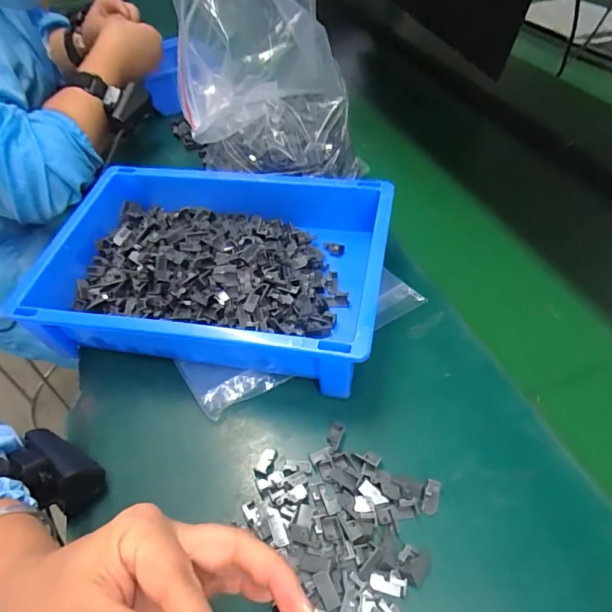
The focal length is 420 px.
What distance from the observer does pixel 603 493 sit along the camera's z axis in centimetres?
29.1

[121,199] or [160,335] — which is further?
[121,199]

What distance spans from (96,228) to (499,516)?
450 millimetres

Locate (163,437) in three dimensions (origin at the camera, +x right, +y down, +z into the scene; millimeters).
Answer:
(-113, 104, 325)

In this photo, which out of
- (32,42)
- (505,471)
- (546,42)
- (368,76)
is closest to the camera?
(505,471)

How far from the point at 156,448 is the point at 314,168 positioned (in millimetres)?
309

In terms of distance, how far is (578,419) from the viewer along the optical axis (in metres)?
0.332

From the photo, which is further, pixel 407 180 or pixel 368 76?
pixel 368 76

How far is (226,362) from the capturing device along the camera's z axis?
355 millimetres

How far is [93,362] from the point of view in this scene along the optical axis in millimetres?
375

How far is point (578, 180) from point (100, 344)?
663 mm

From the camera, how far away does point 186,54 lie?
0.428 m

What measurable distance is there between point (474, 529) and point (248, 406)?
7.31 inches

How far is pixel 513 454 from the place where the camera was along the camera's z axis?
307 millimetres

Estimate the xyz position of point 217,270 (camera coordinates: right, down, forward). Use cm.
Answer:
(-8.1, -3.2, 38.6)

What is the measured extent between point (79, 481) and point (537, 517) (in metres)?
0.310

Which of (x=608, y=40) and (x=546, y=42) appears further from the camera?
(x=546, y=42)

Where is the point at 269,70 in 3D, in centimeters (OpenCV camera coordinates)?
(-4.2, -26.5, 50.0)

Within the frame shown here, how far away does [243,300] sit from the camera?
14.46 inches

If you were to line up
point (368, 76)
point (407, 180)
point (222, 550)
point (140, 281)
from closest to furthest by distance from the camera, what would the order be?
point (222, 550)
point (140, 281)
point (407, 180)
point (368, 76)

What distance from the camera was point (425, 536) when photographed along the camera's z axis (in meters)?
0.277

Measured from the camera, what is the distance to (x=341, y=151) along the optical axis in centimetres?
45.4

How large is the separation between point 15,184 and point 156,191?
17.5cm
